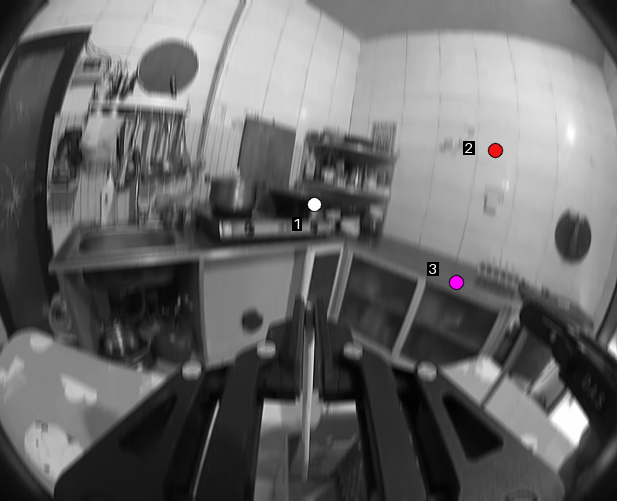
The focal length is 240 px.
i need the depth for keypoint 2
1.18 meters
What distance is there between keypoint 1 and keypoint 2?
1.36 meters
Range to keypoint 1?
1.41 meters
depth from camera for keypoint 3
1.00 meters
